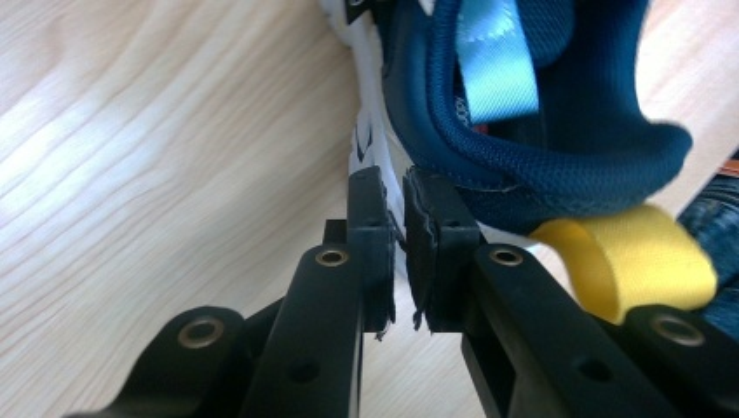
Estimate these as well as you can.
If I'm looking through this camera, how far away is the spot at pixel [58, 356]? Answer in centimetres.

14.8 centimetres.

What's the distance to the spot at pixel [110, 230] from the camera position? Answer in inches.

The depth is 6.0 inches.

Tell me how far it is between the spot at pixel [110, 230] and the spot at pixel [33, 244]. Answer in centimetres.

2.7 centimetres or so.

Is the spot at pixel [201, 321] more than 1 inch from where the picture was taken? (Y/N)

Y

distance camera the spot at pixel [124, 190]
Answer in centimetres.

Around 15.2 centimetres.

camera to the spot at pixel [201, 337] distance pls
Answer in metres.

0.060 metres.

